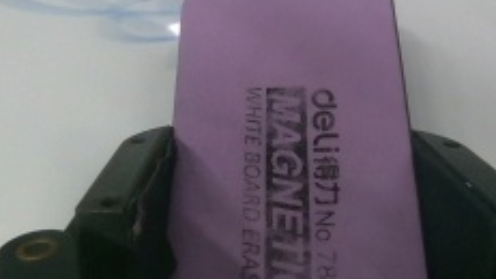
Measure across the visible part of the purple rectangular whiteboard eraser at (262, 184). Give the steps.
Physical size ≈ 4.3 cm
Opposite edges: (174, 184), (413, 184)
Size in pixels = 413 − 174 = 239 px
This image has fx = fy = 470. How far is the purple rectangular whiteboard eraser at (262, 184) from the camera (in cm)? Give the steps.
Distance from the camera = focal length × physical size ÷ size in pixels = 470 × 4.3 ÷ 239 = 8.5 cm
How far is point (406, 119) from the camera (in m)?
0.087
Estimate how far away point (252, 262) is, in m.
0.081
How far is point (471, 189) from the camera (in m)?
0.073
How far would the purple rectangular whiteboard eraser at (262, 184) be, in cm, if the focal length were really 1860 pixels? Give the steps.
Distance from the camera = focal length × physical size ÷ size in pixels = 1860 × 4.3 ÷ 239 = 33.5 cm
